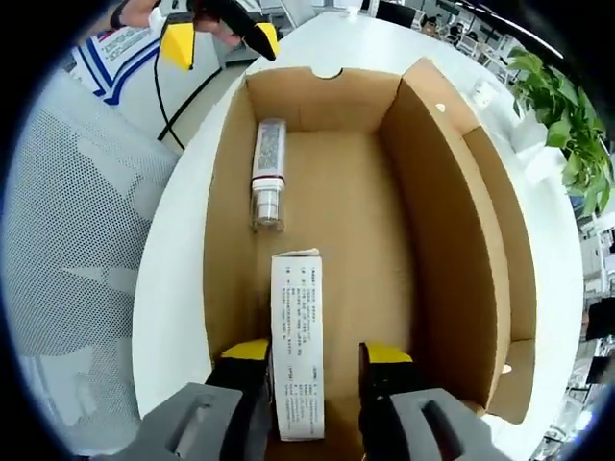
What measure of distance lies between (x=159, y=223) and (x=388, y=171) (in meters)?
0.259

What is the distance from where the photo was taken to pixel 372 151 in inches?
8.05

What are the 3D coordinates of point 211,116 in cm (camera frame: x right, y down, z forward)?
(-14.9, -18.8, 21.9)

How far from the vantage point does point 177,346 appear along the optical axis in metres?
0.147

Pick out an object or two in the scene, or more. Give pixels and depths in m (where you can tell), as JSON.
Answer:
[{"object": "carton", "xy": [298, 351], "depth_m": 0.083}, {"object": "grey mesh chair", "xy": [77, 240]}, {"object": "black cable", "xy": [158, 90]}, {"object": "tube", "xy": [266, 173], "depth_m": 0.159}]

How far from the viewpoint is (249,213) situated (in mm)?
157

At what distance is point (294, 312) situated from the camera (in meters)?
0.090

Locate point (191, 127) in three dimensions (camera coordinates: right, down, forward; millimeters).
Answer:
(-963, -936, 1156)

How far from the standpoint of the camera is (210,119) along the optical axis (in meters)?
0.217

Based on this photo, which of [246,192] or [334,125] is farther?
[334,125]

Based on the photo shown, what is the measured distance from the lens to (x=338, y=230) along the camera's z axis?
17.9 cm

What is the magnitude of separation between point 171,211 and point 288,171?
0.450 ft

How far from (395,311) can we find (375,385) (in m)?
0.105

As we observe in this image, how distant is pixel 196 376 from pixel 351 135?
0.305 m

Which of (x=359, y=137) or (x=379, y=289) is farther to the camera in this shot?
(x=359, y=137)

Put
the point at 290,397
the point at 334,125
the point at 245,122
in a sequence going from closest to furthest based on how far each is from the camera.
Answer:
the point at 290,397 < the point at 245,122 < the point at 334,125

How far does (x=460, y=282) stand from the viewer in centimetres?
11.5

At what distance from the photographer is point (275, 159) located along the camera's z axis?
16.3cm
